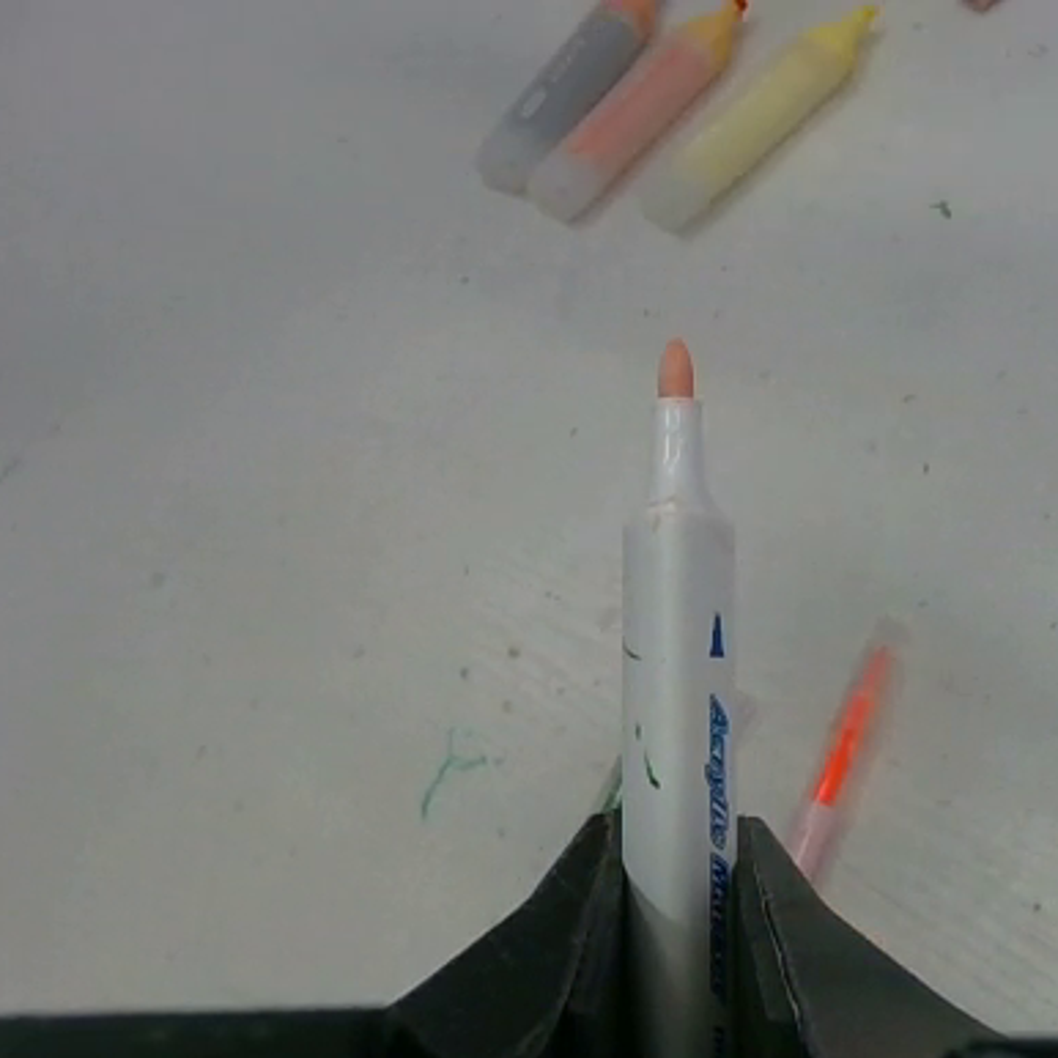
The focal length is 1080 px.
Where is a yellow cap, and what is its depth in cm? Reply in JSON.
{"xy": [834, 42], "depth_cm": 35.3}
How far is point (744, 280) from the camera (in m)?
0.337
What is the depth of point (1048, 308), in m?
0.306
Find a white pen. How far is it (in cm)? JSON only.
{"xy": [681, 823], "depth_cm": 11.8}
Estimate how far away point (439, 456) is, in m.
0.342
